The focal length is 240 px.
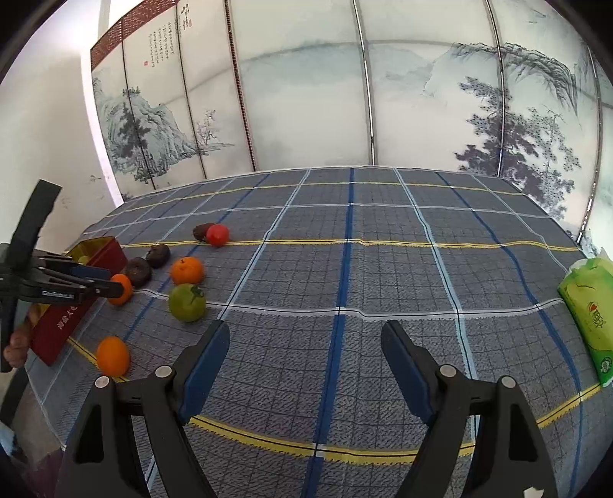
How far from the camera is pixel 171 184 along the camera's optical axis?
1327 mm

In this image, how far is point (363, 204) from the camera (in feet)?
1.162

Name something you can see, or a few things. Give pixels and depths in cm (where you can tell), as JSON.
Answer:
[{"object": "checked tablecloth", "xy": [345, 267], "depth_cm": 23.5}, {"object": "green tissue pack", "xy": [588, 314]}]

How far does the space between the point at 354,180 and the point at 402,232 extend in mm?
220

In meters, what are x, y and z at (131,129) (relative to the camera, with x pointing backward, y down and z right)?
(-1.092, -0.895, -1.183)

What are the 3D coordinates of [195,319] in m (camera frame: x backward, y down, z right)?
(-0.189, 0.052, -0.098)

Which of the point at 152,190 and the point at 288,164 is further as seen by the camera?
the point at 152,190

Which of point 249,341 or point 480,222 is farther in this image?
point 480,222

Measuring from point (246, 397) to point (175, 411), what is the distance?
97 mm

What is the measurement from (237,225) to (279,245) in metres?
0.103

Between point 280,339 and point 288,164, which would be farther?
point 288,164

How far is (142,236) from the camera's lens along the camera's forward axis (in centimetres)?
38.8

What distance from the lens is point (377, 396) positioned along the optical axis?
0.127 metres

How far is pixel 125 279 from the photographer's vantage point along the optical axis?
22.4cm

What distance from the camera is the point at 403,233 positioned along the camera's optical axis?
10.83 inches

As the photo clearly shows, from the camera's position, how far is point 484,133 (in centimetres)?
53.1

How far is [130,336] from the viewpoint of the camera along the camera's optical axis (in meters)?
0.185

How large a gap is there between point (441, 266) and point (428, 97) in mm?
706
